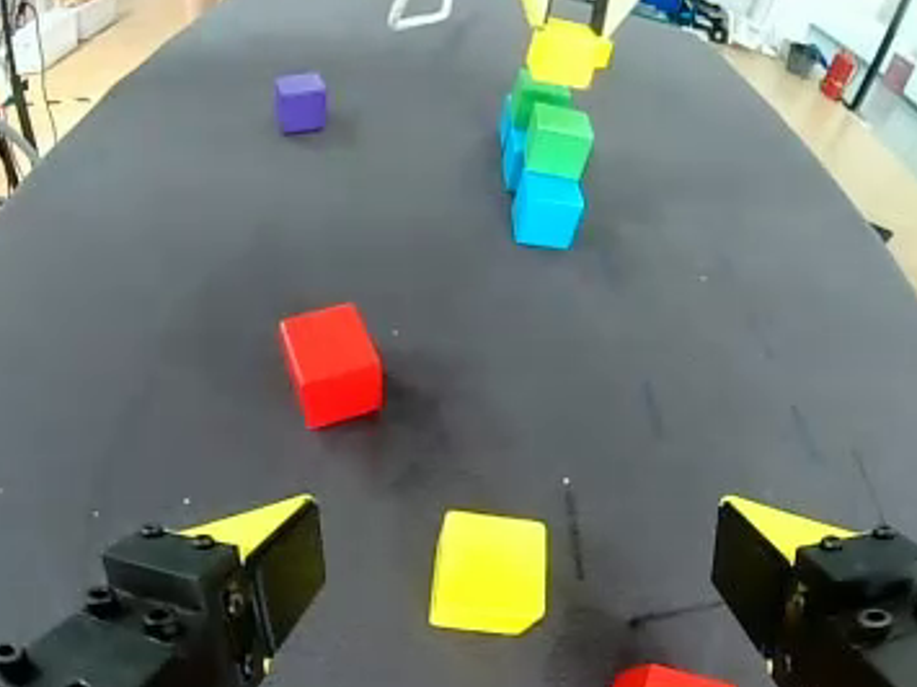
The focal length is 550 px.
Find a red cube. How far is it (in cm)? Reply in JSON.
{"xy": [329, 347], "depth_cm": 17.9}
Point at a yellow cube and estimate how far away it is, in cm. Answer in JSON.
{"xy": [489, 559], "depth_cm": 14.2}
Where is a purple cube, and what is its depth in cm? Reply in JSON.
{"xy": [300, 94], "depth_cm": 30.0}
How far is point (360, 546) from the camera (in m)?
0.163
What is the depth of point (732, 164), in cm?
42.9
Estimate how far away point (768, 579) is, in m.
0.080
